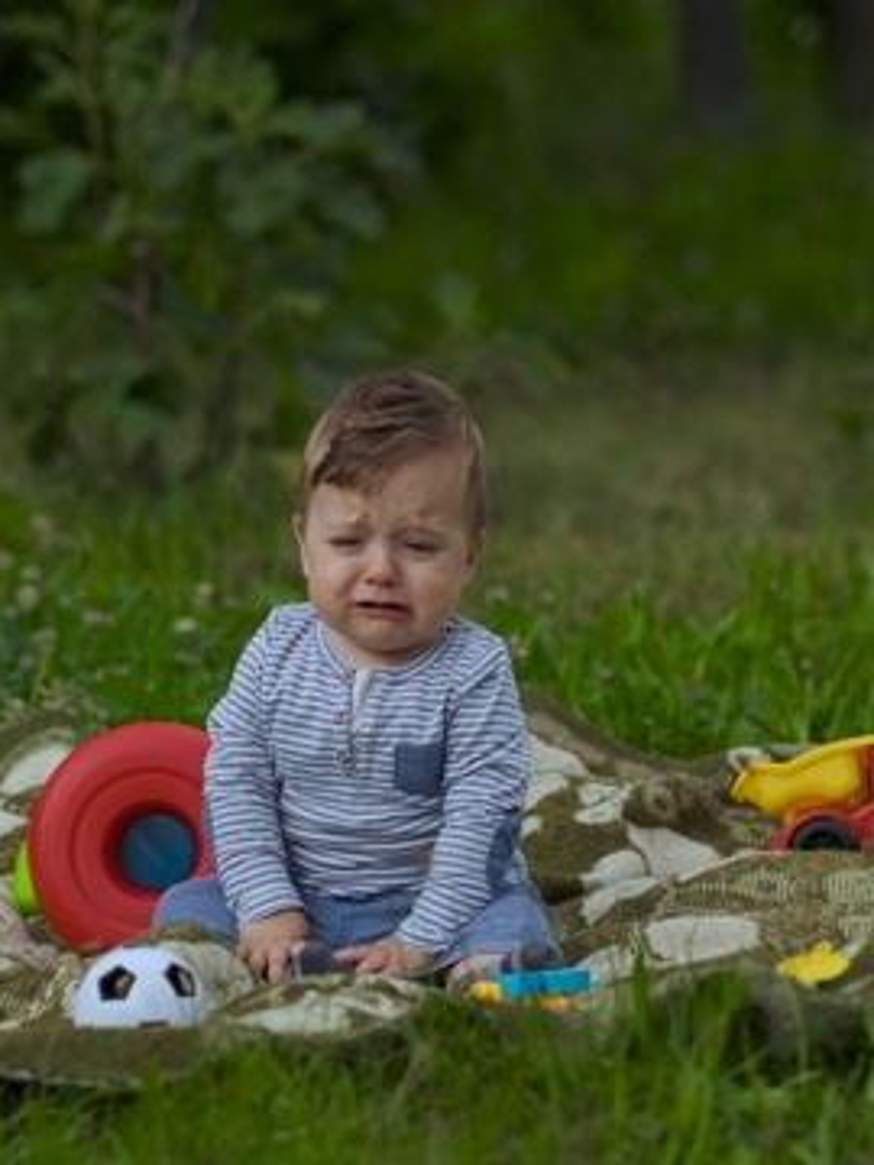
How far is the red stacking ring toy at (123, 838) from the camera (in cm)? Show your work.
Opposite edges: (113, 727), (113, 946)
Real size ≈ 31.5 cm
Apparent size = 946 - 727 = 219 px
Focal length ≈ 2930 px
Depth = focal length × real size / apparent size = 2930 × 31.5 / 219 = 421.4 cm
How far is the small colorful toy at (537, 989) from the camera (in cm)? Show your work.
Opposite edges: (466, 993), (592, 983)
Real size ≈ 15.2 cm
Apparent size = √((592 - 466)² + (993 - 983)²) = 126 px
Depth = focal length × real size / apparent size = 2930 × 15.2 / 126 = 353.5 cm
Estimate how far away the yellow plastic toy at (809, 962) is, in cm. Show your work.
Opposite edges: (789, 979), (846, 952)
Real size ≈ 7.2 cm
Apparent size = √((846 - 789)² + (979 - 952)²) = 63 px
Depth = focal length × real size / apparent size = 2930 × 7.2 / 63 = 334.9 cm
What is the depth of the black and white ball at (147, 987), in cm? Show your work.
Opposite edges: (71, 998), (207, 994)
Real size ≈ 16.2 cm
Apparent size = √((207 - 71)² + (998 - 994)²) = 136 px
Depth = focal length × real size / apparent size = 2930 × 16.2 / 136 = 349.0 cm
